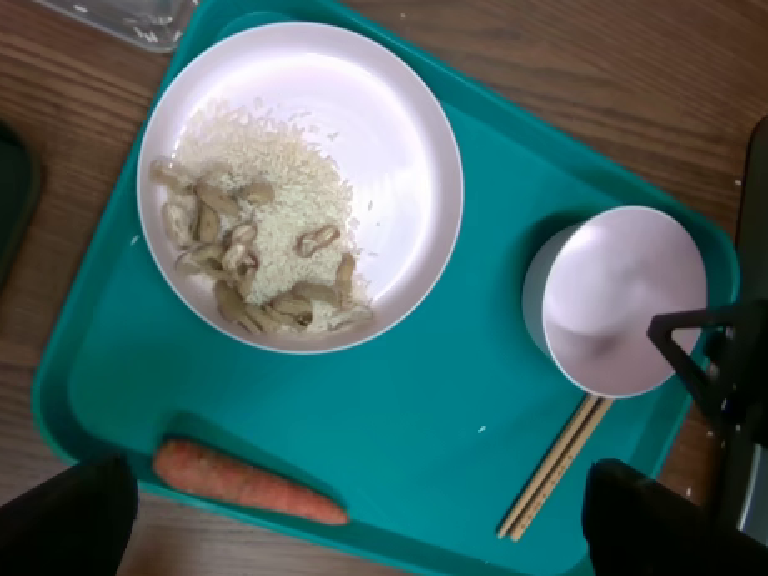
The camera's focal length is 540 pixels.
The large white bowl seen at x=314, y=69 is approximately 18.6 cm in width.
Of the smaller white bowl seen at x=617, y=275 and the large white bowl seen at x=314, y=69, the camera is closer to the large white bowl.
